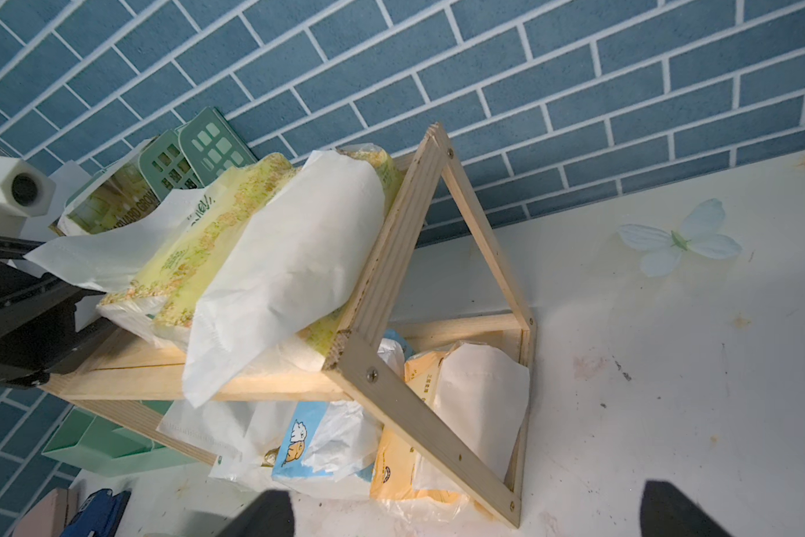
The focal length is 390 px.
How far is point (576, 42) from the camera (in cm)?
40.2
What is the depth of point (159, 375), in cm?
26.2
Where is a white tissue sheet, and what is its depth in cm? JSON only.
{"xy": [285, 277], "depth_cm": 16.2}
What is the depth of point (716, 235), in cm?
40.1
